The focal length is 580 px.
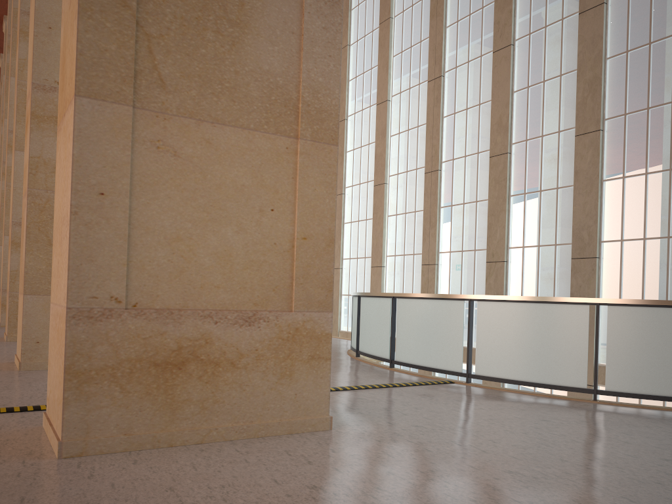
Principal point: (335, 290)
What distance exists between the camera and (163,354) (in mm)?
6119

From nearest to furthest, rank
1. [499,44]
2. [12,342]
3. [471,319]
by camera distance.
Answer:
[471,319] < [12,342] < [499,44]

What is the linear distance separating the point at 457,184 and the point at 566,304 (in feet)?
37.3

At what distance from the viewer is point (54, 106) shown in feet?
37.7

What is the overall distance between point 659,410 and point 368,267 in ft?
55.2

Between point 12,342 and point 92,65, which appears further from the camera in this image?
point 12,342

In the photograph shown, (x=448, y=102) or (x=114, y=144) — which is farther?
(x=448, y=102)

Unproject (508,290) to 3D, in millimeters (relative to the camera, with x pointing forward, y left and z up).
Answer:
(18665, -5537, -10)

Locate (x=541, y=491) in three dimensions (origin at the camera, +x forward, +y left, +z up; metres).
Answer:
(5.10, -1.80, -1.77)

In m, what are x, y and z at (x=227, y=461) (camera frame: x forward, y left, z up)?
(5.68, 1.06, -1.68)

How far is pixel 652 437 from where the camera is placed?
7.36m

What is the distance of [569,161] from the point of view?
665 inches

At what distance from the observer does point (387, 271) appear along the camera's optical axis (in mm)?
24251

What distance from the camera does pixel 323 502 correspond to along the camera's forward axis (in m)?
4.66

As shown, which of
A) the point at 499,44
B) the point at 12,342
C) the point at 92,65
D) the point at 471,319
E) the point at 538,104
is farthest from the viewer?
the point at 499,44

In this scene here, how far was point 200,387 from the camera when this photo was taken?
633cm

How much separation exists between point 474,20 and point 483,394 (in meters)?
15.4

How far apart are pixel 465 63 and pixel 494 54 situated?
150 cm

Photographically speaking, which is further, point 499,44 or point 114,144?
point 499,44

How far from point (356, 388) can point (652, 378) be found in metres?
4.90

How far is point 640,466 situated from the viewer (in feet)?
19.7

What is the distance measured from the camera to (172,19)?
616 cm

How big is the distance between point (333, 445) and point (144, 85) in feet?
14.2
